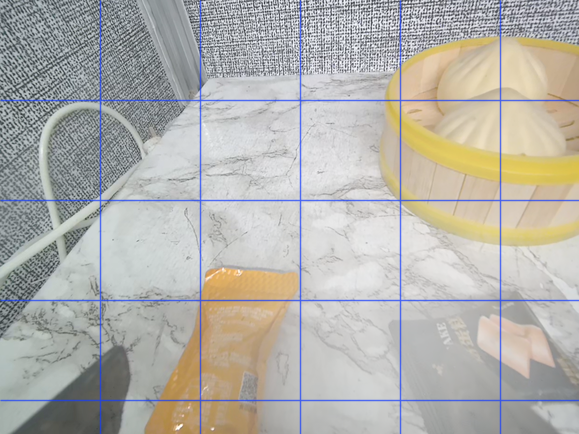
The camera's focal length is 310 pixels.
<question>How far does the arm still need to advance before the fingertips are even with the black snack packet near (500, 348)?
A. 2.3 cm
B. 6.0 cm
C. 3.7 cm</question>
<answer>C.</answer>
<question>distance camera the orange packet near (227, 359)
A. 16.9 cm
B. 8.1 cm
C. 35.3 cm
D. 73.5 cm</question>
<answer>A.</answer>
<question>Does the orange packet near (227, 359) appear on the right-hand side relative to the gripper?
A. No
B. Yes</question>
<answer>A.</answer>
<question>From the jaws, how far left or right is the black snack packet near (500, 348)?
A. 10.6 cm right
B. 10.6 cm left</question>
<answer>A.</answer>
